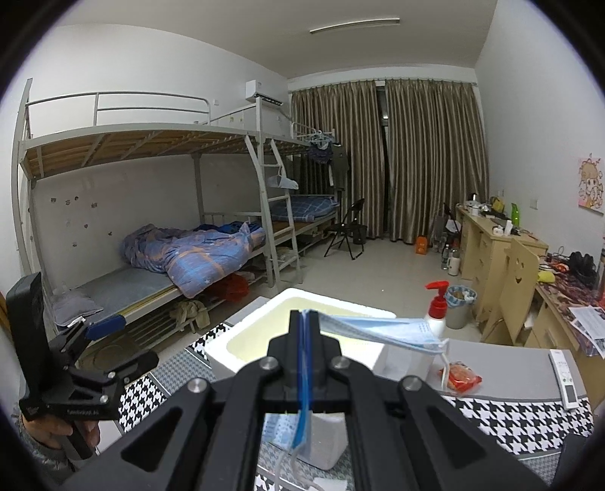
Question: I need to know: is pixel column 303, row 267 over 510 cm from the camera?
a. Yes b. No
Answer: b.

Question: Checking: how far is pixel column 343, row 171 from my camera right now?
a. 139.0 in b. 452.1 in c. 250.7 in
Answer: a.

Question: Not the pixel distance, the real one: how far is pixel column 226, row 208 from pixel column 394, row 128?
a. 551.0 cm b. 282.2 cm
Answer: b.

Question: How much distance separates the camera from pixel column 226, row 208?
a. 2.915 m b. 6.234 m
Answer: a.

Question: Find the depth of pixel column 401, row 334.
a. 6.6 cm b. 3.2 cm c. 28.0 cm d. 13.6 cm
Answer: d.

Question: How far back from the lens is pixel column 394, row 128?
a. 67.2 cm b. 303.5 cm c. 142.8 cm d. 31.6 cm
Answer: b.

